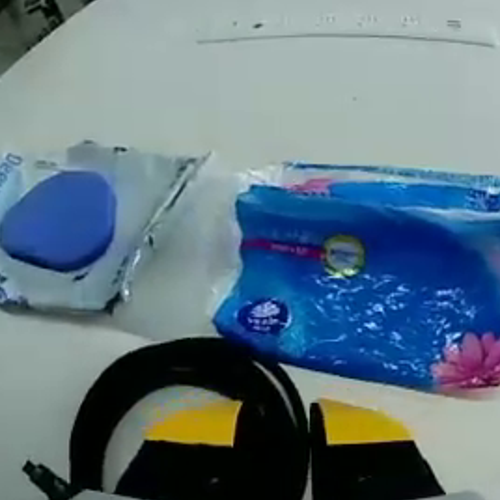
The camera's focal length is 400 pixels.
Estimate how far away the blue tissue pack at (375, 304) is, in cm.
15.9
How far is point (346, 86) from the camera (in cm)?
27.3
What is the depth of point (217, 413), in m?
0.093
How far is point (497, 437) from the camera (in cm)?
11.6
